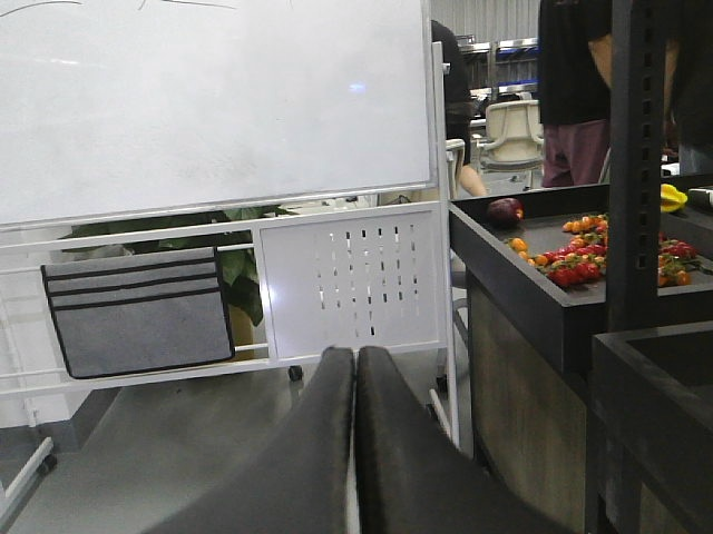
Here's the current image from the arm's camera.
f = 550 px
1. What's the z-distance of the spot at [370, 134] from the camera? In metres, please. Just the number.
1.27
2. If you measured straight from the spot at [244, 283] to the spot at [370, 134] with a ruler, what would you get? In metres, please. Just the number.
0.90
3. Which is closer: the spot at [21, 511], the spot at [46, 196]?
spot at [46, 196]
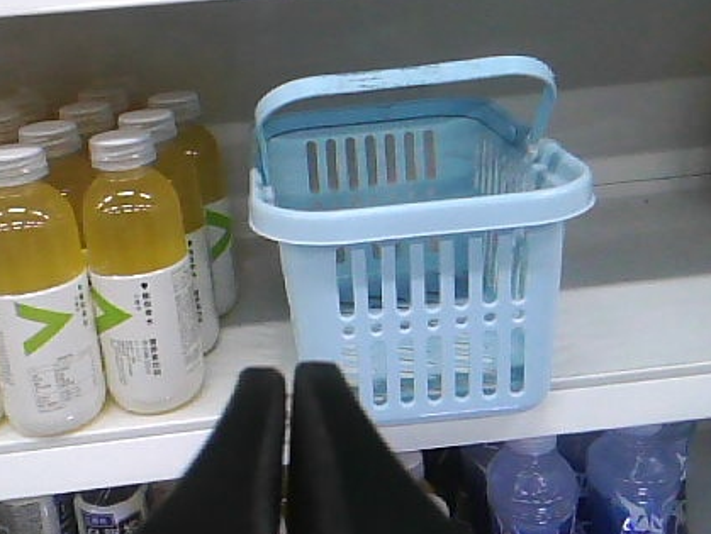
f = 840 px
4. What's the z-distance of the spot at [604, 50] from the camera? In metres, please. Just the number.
0.84
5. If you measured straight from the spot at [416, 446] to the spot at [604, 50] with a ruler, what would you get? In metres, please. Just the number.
0.49
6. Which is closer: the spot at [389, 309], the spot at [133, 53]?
spot at [389, 309]
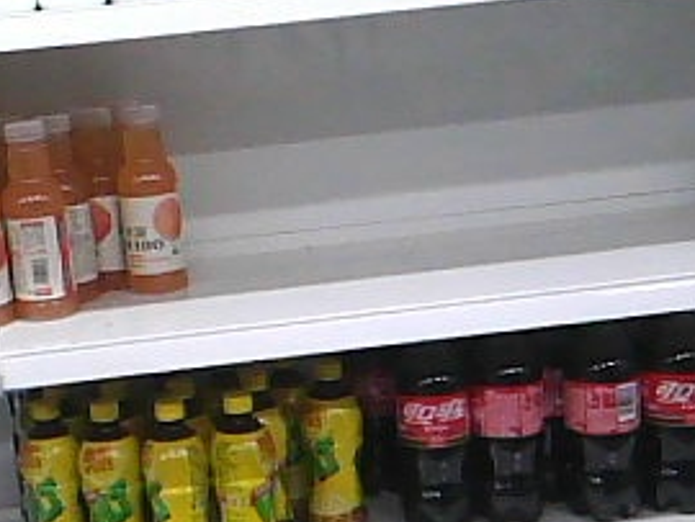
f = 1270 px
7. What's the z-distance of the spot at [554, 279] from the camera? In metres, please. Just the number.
1.28
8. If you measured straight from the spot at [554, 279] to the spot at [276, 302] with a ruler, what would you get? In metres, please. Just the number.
0.27
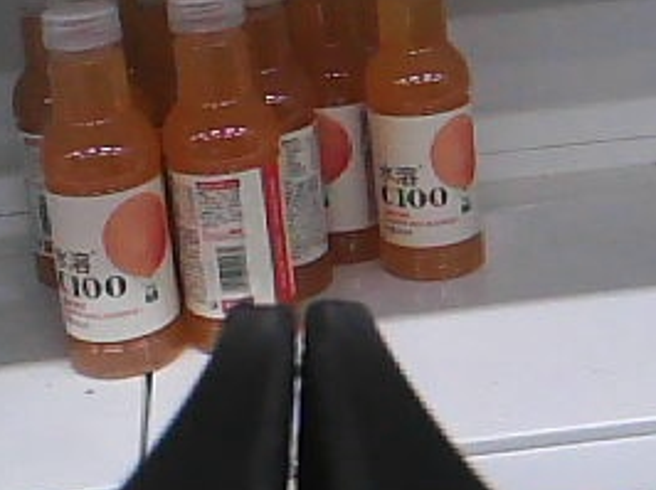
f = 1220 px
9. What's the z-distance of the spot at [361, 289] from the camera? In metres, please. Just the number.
0.74
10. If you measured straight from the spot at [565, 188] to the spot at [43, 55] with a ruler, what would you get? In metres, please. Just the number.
0.37
